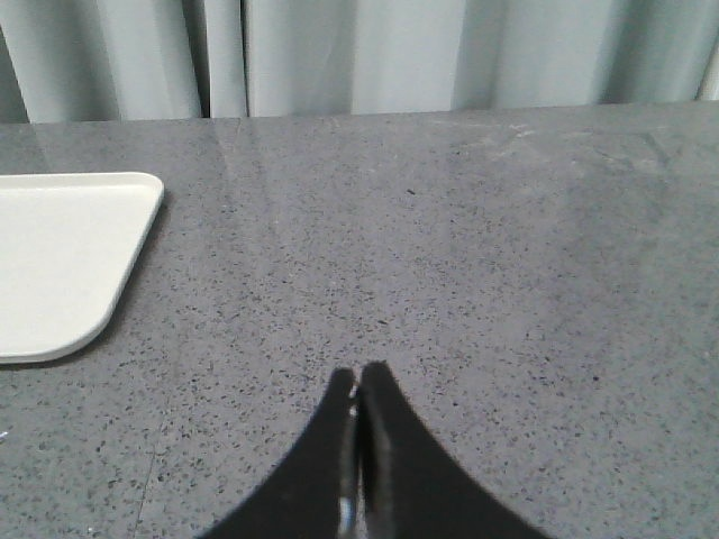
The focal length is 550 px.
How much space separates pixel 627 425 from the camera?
28.3 centimetres

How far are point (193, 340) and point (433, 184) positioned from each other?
0.26 m

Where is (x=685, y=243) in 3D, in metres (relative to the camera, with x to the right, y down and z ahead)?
(0.248, -0.010, 0.420)

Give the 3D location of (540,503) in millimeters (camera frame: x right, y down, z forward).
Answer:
(82, 110, 249)

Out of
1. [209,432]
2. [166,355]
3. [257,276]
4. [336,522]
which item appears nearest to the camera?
[336,522]

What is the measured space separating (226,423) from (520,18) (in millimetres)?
536

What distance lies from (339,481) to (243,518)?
13mm

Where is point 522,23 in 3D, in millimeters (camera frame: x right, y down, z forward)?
(184, -257, 613)

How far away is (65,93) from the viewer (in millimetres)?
615

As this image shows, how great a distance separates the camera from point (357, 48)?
0.62 meters

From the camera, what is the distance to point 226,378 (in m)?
0.31

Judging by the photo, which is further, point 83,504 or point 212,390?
point 212,390

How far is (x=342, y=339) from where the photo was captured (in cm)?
33.5

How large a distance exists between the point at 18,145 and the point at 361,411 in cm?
60.2

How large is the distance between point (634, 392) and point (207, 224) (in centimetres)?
32.0

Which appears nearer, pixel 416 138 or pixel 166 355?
pixel 166 355

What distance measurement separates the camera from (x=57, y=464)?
266 mm

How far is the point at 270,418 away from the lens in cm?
28.7

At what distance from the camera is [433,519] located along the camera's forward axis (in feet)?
0.21

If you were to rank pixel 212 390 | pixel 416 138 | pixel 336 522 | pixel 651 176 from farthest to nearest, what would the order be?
1. pixel 416 138
2. pixel 651 176
3. pixel 212 390
4. pixel 336 522

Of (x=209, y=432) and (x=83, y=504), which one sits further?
(x=209, y=432)

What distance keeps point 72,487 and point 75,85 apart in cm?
50.2

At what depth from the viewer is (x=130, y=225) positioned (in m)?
0.43
